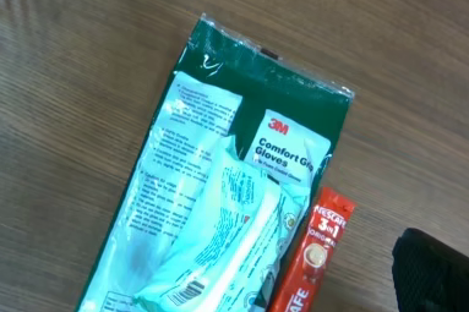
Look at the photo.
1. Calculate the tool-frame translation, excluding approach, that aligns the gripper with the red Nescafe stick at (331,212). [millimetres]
110 millimetres right, 128 millimetres down
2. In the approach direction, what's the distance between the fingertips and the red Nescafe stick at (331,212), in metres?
0.168 metres
